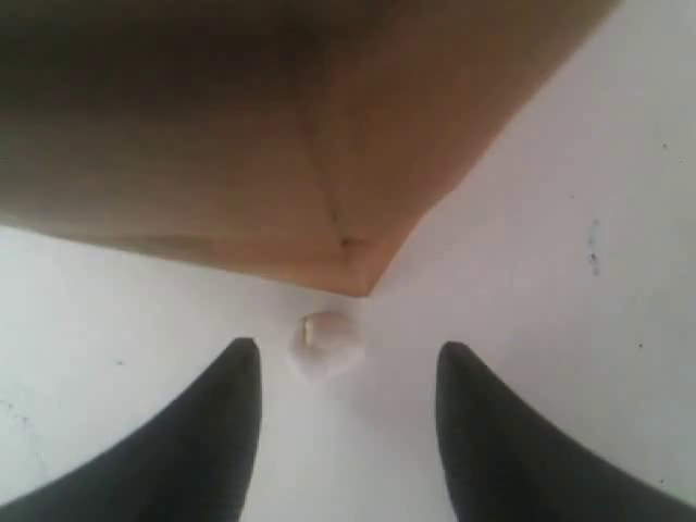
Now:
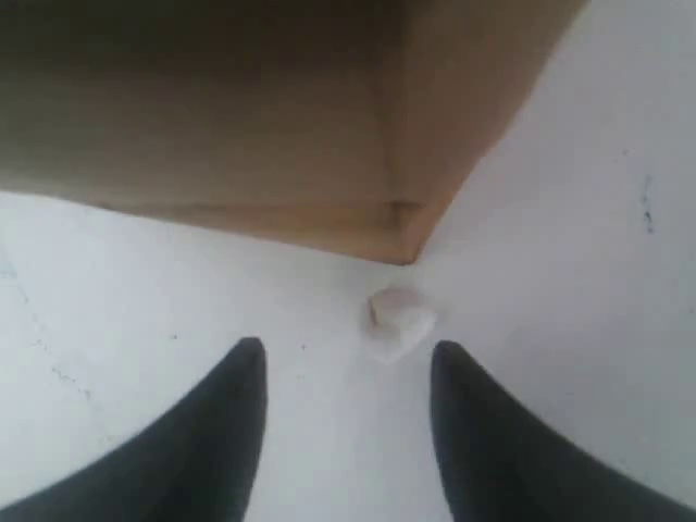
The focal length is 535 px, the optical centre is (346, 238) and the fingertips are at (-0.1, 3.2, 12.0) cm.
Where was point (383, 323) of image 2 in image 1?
[311, 345]
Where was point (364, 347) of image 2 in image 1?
[293, 370]
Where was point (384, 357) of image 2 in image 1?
[309, 380]
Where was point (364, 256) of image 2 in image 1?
[313, 286]
